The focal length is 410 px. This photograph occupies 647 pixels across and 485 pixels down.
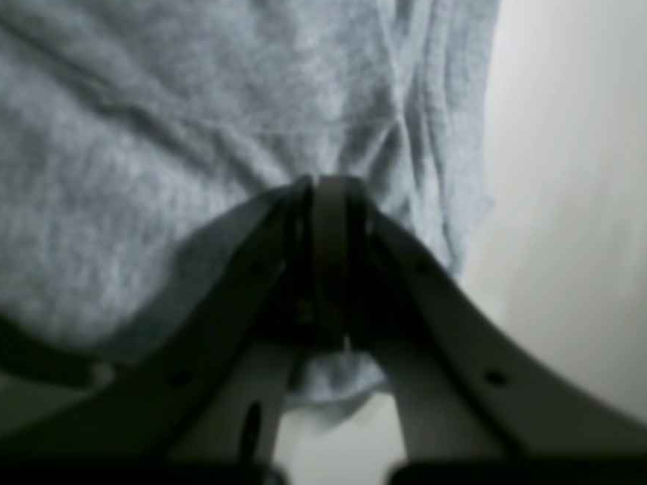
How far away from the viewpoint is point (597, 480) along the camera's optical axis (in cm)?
3.7

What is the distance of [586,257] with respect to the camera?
0.714ft

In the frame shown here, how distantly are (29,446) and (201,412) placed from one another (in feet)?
0.062

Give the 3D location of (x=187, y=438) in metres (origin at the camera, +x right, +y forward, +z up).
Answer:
(-0.017, 0.052, -0.025)

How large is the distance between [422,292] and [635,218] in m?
0.242

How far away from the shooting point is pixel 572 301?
0.216 metres

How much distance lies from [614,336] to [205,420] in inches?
11.18

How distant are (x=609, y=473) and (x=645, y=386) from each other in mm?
343

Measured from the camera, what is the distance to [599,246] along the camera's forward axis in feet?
0.734

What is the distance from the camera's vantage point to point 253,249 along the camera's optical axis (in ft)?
0.292

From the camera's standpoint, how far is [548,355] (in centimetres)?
21.1

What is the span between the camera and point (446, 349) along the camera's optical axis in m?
0.064

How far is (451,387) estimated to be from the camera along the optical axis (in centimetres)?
6.0

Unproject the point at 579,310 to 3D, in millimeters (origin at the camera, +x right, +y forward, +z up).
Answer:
(144, 222, -38)

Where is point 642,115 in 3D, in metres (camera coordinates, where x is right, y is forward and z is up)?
(0.188, 0.227, 0.075)

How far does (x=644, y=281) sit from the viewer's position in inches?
10.36
